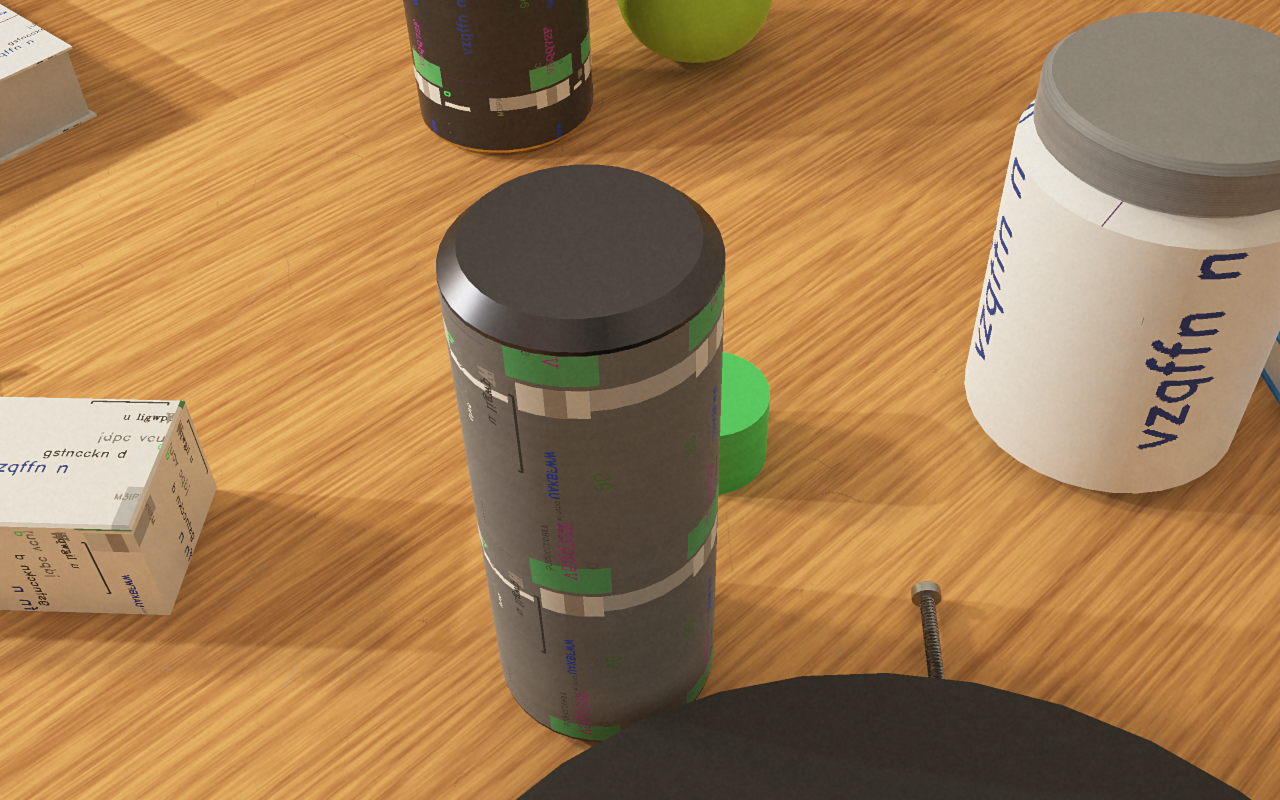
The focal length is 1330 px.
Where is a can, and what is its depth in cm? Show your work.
Location: (591, 435)
Edges: (465, 453), (719, 453)
Span in pixels = 719 − 465 = 254 px
True span ≈ 5.0 cm
Depth = focal length × true span / span in pixels = 1330 × 5.0 / 254 = 26.2 cm
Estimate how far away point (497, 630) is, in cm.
30.9
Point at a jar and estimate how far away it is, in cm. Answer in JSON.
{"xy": [1134, 254], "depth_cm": 30.9}
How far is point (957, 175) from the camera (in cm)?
47.7
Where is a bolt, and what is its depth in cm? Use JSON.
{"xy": [927, 605], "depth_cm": 33.8}
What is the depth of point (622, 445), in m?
0.24
